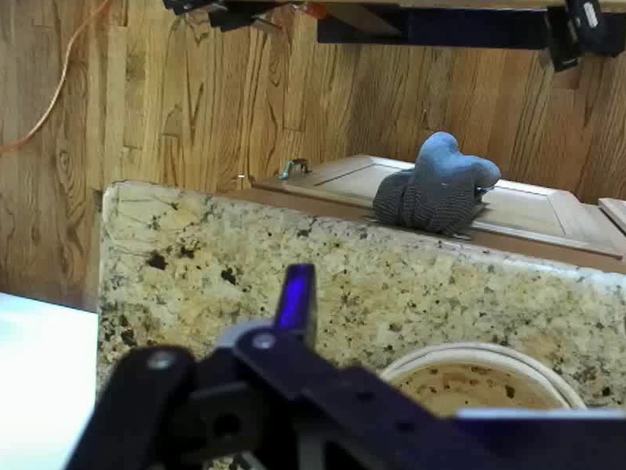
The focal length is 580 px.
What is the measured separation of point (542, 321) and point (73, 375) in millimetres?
1399

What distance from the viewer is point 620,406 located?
0.486 meters

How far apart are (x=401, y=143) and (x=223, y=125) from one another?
0.480 meters

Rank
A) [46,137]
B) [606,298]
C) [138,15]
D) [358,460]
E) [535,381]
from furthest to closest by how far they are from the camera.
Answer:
[46,137] → [138,15] → [606,298] → [535,381] → [358,460]

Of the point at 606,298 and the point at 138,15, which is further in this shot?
the point at 138,15

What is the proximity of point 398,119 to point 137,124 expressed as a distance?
2.375ft

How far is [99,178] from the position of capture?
172.2 centimetres

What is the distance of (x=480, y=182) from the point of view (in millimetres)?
747

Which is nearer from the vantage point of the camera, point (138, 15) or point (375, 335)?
point (375, 335)

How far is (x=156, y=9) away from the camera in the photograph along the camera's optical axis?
1.557 metres

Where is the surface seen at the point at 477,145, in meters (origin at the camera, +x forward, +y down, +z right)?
(1.369, -0.216, 0.397)

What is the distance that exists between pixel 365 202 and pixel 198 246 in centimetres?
23.9

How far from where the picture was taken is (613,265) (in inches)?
20.73

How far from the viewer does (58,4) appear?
5.382 ft

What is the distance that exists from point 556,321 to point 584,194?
944 millimetres

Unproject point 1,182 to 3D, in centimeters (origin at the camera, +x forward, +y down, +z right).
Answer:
(183.7, -15.6, -92.5)

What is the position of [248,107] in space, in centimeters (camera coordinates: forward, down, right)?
(153.2, -33.0, -16.5)

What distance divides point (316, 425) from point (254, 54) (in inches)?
58.89

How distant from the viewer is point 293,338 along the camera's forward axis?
122mm

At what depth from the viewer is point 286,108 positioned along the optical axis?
149.9 cm

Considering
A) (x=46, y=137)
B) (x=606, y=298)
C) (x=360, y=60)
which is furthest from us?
(x=46, y=137)

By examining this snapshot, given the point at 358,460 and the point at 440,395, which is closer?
the point at 358,460

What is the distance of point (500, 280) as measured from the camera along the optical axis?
0.500 meters
